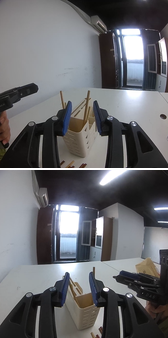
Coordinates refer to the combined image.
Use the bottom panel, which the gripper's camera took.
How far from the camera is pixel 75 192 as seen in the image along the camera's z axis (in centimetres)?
202.0

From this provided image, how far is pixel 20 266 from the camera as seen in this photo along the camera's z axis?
71.1 centimetres

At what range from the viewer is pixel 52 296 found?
0.229 ft

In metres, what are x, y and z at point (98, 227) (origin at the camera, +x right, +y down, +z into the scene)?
(0.502, -0.899, 2.574)

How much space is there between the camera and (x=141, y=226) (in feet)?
8.222

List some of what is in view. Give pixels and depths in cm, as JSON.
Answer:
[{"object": "brown paper package", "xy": [144, 266], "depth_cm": 50.1}, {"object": "cream slotted utensil holder", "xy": [85, 313], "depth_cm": 18.1}, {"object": "white table", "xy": [36, 277], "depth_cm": 57.0}, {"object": "bright doorway", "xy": [68, 237], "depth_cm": 328.0}]

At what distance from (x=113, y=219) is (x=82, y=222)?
4.192ft

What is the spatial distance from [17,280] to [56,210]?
315.7cm

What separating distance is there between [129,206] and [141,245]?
1643 mm

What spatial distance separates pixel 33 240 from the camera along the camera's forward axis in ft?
5.367

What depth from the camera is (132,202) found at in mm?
2074

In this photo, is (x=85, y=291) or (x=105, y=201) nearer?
(x=85, y=291)

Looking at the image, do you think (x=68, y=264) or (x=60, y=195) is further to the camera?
(x=60, y=195)

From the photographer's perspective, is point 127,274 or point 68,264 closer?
point 127,274

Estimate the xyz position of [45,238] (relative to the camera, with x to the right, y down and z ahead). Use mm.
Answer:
(-1070, -439, 2007)

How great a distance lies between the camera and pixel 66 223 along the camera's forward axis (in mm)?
3111

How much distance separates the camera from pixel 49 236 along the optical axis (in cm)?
203.2

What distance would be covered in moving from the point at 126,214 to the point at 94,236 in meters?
1.455
